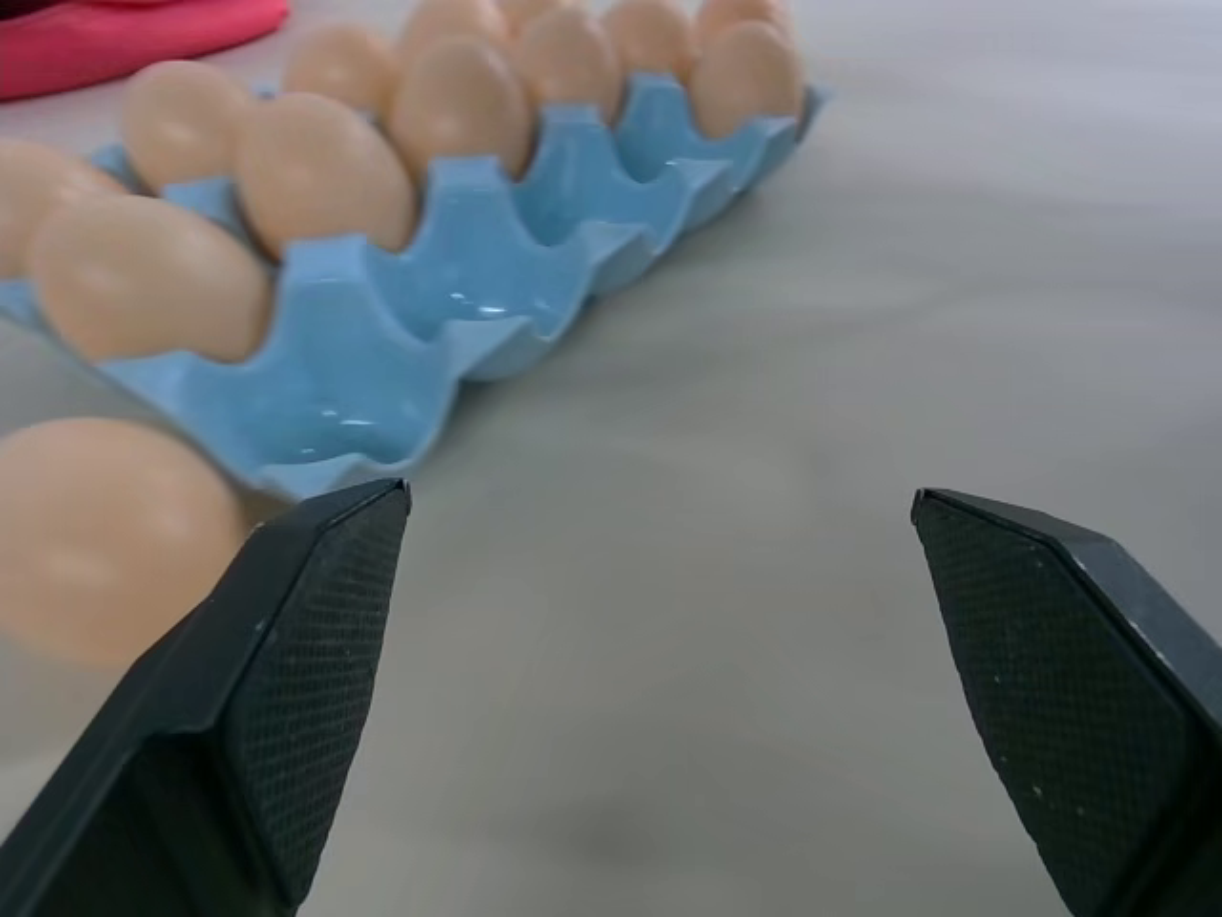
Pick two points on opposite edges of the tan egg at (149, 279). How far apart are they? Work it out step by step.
Actual span: about 3.3 cm
Endpoints: (148, 355), (151, 200)
Span in pixels = sqrt((151 - 148)^2 + (355 - 200)^2) = 155 px
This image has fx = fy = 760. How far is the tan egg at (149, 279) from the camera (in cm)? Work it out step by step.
Distance from the camera = focal length * actual span / span in pixels = 760 * 3.3 / 155 = 16.2 cm
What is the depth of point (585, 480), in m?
0.172
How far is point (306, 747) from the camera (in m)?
0.068
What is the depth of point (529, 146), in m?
0.223
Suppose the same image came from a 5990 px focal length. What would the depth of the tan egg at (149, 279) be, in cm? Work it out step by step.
Distance from the camera = focal length * actual span / span in pixels = 5990 * 3.3 / 155 = 127.5 cm
